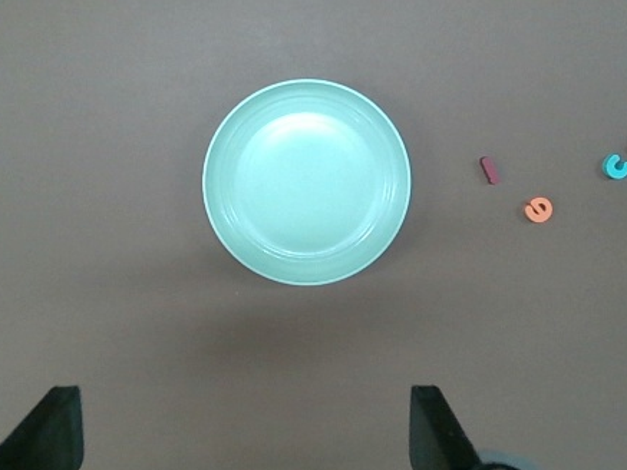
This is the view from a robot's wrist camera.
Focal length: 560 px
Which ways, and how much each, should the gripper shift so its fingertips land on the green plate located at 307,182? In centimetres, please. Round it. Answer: 3 to the right, then 3 up, then 39 forward
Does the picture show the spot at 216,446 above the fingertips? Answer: no
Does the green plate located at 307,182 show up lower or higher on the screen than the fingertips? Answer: higher
